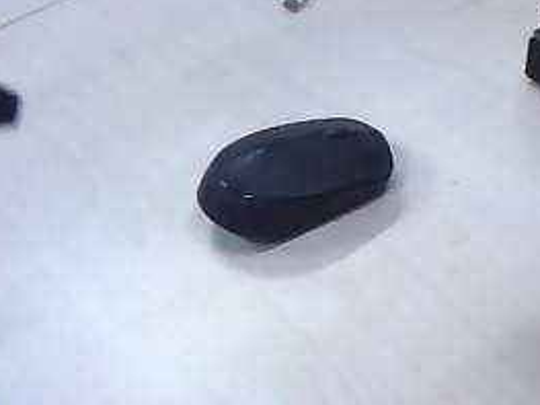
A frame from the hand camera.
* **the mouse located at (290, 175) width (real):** 0.055 m
